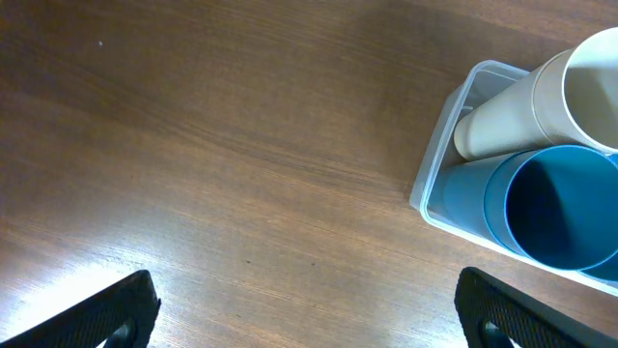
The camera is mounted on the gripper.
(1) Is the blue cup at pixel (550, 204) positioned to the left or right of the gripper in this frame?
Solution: Right
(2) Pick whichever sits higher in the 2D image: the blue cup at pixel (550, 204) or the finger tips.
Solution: The blue cup at pixel (550, 204)
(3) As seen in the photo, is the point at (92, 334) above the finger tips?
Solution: No
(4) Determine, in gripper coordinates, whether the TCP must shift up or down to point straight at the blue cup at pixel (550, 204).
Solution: Down
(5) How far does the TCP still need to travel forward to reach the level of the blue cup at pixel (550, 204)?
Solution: 17.5cm
